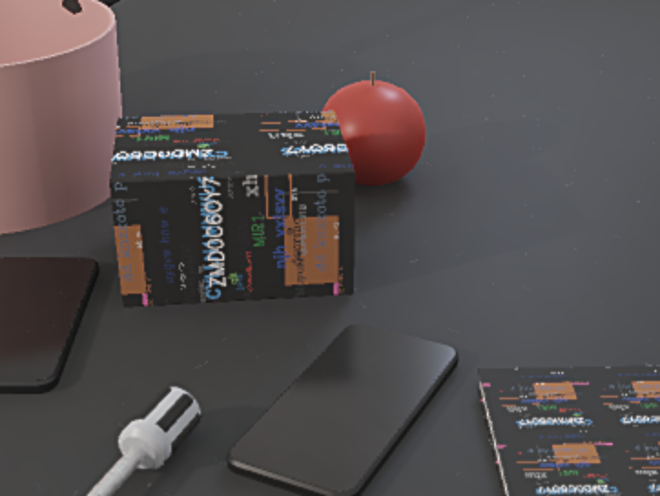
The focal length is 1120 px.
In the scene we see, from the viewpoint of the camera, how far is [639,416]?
562 millimetres

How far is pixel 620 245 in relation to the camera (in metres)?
0.756

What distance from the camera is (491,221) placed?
2.587 feet

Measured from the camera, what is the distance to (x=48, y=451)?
0.558 m

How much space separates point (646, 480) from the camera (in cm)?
51.7

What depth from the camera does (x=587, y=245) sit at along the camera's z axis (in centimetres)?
75.6

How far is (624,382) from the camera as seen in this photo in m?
0.590

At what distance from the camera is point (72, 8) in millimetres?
873

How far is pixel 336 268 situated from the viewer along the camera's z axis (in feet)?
2.252
